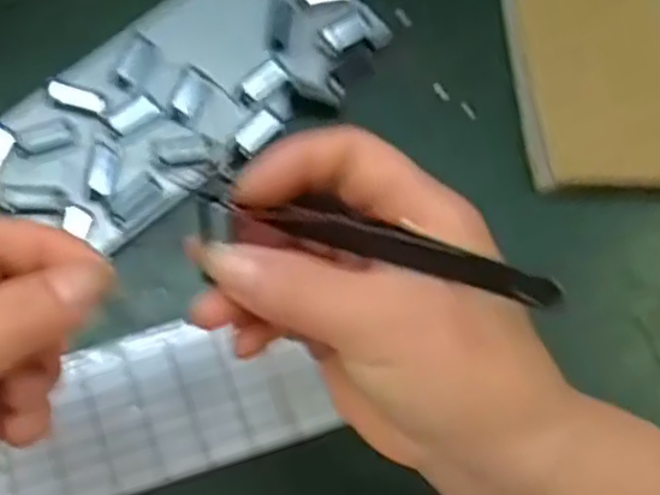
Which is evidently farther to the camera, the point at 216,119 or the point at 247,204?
the point at 216,119

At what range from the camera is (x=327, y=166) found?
0.817 ft

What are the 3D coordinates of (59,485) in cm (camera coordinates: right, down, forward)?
(-10.7, 9.5, 28.3)

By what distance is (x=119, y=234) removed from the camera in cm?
32.5

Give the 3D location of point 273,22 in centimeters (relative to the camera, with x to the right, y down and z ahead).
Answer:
(-3.0, -10.7, 38.1)

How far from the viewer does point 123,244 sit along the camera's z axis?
326 millimetres

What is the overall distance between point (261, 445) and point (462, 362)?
116mm

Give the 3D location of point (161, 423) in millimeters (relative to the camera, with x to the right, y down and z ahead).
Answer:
(-69, 72, 303)

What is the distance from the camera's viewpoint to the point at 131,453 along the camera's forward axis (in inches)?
11.61

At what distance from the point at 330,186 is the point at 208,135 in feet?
0.375

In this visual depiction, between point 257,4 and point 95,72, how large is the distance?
0.087 meters

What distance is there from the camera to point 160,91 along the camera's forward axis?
1.154 ft

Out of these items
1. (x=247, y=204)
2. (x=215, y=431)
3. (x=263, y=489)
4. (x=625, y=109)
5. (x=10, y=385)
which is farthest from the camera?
(x=625, y=109)

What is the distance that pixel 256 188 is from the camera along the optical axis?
9.71 inches

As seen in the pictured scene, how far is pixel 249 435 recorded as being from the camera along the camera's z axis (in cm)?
31.0

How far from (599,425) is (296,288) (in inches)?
3.94

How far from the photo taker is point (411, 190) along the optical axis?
0.810 ft

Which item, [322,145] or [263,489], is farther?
[263,489]

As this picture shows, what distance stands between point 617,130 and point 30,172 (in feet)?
0.914

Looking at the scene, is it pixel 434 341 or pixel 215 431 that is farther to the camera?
pixel 215 431

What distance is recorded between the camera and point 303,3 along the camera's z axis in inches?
15.31

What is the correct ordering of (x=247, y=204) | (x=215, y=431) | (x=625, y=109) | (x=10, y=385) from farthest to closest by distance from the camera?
(x=625, y=109), (x=215, y=431), (x=247, y=204), (x=10, y=385)
